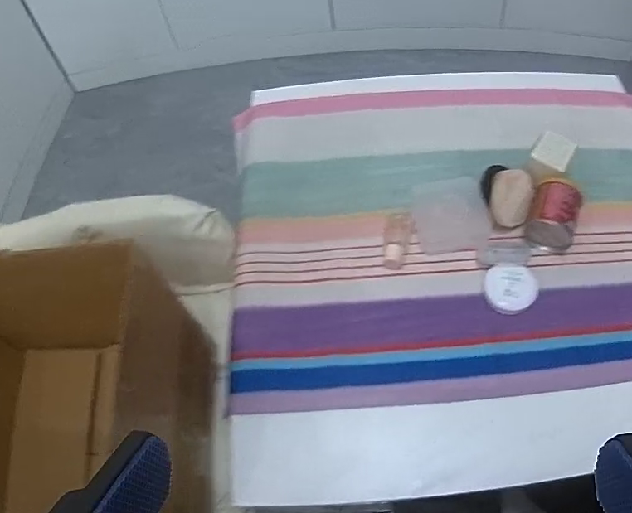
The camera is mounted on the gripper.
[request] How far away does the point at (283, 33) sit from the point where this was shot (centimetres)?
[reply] Roughly 136.6 centimetres.
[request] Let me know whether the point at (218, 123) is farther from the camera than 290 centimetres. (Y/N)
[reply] N.
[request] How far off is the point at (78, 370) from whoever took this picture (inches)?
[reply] Roughly 22.6 inches.
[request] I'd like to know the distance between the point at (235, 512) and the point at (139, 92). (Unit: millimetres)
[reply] Roughly 1345 millimetres.
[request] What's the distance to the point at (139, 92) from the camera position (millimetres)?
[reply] Roughly 1477 millimetres.
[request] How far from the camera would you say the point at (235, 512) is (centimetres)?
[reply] Roughly 48.8 centimetres.
